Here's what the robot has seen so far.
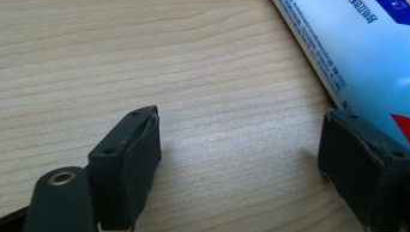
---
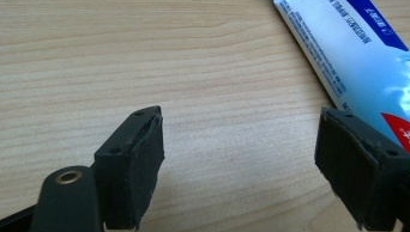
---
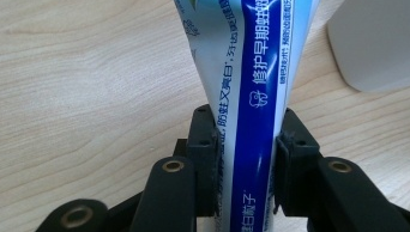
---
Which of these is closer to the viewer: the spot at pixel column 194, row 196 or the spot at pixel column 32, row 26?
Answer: the spot at pixel column 194, row 196
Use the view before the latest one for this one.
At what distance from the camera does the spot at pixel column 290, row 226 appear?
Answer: 11.1 cm
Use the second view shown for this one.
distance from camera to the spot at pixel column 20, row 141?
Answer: 12.2 cm
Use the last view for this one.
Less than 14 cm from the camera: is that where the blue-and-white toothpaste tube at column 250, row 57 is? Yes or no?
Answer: yes
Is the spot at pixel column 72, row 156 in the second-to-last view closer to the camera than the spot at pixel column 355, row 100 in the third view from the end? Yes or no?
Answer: no
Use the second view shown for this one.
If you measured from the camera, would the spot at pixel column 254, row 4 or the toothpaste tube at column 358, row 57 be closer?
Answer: the toothpaste tube at column 358, row 57
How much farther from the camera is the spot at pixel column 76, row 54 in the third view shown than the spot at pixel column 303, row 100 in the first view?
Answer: 7.2 cm
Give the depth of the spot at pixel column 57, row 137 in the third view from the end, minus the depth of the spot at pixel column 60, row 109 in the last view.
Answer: -7.0 cm
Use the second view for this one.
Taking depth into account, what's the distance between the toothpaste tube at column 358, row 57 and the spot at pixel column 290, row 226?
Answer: 8.8 cm
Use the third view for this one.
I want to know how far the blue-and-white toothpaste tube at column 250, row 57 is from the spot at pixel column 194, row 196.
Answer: 4.2 cm
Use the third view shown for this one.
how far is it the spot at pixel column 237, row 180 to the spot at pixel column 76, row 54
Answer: 16.1 cm
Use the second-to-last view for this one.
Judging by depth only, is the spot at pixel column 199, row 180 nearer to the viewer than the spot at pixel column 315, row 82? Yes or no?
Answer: yes
